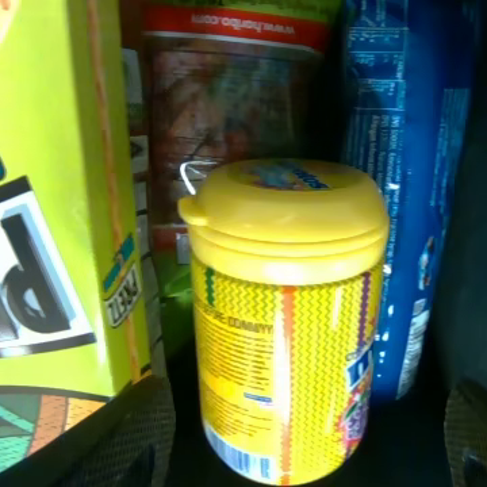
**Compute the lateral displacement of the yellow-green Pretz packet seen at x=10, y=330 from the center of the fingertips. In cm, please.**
Just about 6.7 cm left.

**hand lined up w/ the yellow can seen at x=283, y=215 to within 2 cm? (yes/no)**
No.

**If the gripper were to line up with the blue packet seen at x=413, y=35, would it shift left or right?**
Right.

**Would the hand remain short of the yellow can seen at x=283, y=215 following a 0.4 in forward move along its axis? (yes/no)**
Yes.

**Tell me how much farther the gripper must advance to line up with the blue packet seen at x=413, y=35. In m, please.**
Something like 0.070 m.

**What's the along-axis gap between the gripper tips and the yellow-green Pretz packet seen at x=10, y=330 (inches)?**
Approx. 0.4 in.

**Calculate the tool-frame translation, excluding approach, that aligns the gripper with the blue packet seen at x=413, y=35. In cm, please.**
You'd move 3.2 cm right and 7.1 cm up.

